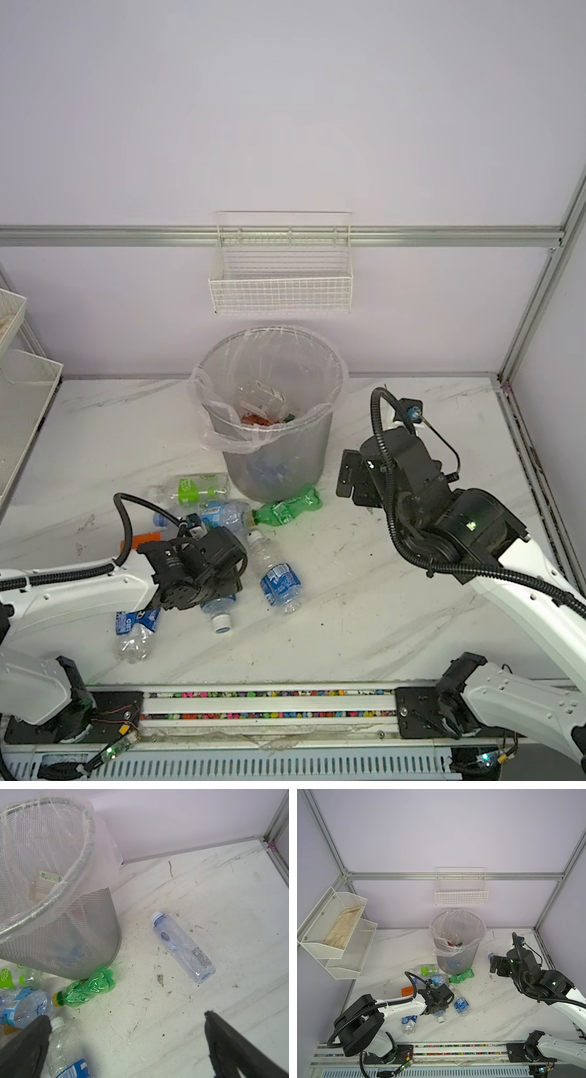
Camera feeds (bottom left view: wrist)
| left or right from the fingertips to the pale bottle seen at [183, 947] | right |
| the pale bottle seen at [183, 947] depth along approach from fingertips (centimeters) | 24.0 |
